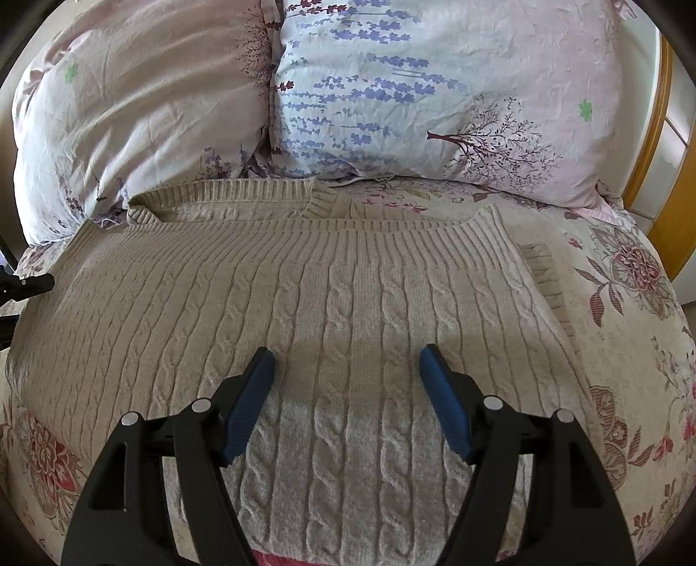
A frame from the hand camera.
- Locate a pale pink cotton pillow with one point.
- column 435, row 87
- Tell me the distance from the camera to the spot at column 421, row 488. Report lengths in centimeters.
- around 8.1 cm
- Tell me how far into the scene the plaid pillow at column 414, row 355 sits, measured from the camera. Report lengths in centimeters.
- no plaid pillow visible
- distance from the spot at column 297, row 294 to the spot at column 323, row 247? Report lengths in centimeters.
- around 4.4 cm
